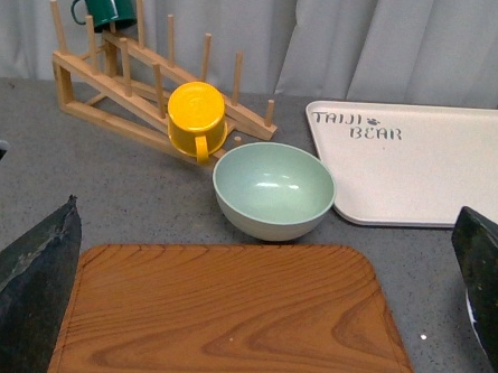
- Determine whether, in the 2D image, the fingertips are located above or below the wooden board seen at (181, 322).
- In the 2D image, the fingertips are above the wooden board seen at (181, 322).
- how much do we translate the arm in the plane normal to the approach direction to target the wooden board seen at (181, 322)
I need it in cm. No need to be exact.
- Slide 5 cm left and 27 cm down.
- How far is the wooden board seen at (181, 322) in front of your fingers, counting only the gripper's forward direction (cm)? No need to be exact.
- 18 cm forward.
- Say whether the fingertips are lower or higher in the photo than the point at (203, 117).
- In the photo, the fingertips appear lower than the point at (203, 117).
